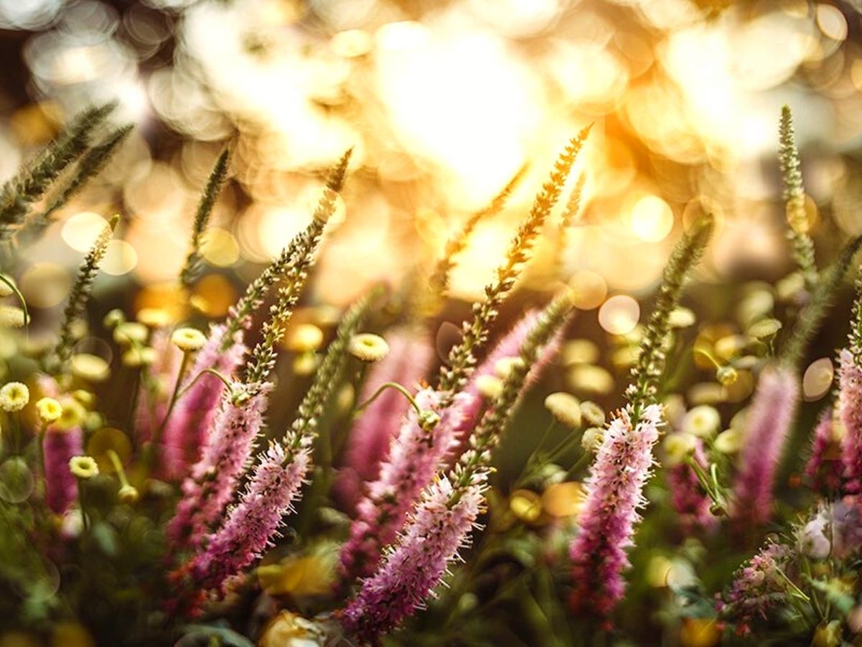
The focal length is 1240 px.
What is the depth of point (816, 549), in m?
0.363
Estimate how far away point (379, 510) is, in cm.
35.4
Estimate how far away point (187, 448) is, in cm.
40.3
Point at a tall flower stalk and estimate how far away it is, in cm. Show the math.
Location: (444, 400)
Endpoints: (348, 579), (589, 126)
Apparent span = √((589 - 348)² + (579 - 126)²) = 513 px
True span ≈ 14.5 cm
Distance from the camera = focal length · true span / apparent span = 1240 · 14.5 / 513 = 35.0 cm
